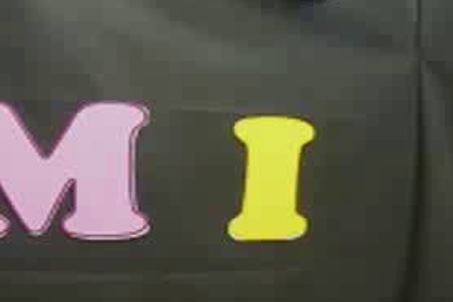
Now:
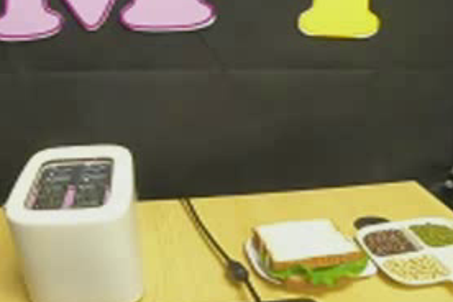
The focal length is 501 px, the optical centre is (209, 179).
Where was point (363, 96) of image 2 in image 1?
[291, 293]
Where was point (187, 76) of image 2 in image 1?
[124, 279]
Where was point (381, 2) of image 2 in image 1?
[307, 204]
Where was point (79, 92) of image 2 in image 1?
[24, 289]
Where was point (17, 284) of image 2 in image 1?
out of view
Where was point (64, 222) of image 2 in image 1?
out of view
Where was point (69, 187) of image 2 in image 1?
out of view
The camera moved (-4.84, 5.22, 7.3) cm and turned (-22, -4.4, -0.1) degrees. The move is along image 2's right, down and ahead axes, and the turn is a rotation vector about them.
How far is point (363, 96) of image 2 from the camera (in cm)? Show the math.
Same point in image 1: (291, 293)
Lens distortion: too large to triangulate
Depth ≈ 82.9 cm
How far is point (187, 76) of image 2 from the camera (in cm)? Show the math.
Same point in image 1: (124, 279)
Lens distortion: too large to triangulate
Depth ≈ 75.3 cm
